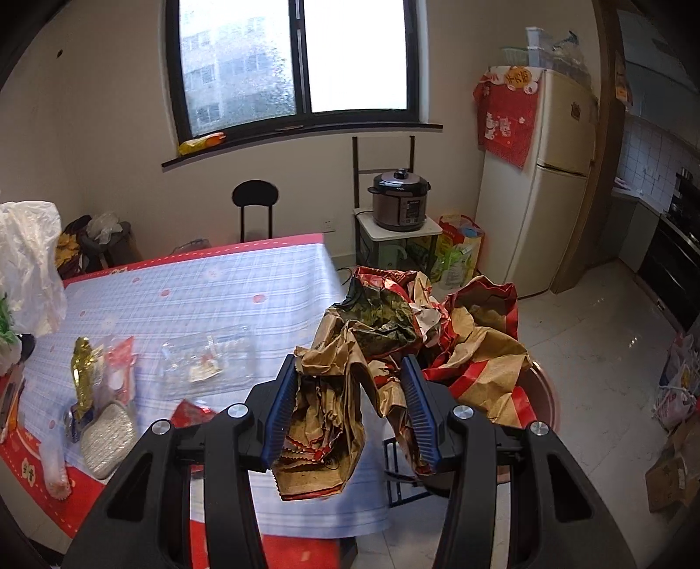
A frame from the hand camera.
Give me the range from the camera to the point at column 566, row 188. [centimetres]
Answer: Approx. 97.6 cm
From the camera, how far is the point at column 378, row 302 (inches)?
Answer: Approx. 5.2 in
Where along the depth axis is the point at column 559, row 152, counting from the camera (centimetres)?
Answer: Approx. 84.9 cm
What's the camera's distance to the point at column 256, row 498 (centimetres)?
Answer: Approx. 23.1 cm
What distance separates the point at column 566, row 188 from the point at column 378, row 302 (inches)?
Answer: Approx. 58.9 in
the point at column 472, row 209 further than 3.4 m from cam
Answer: Nope
